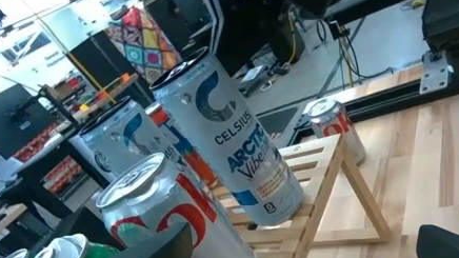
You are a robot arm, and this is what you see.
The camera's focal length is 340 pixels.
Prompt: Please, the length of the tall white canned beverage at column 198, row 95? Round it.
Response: about 14 cm

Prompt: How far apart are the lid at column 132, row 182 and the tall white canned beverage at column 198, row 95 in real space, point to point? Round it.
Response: about 7 cm

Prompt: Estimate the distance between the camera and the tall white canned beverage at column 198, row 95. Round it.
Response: about 23 cm

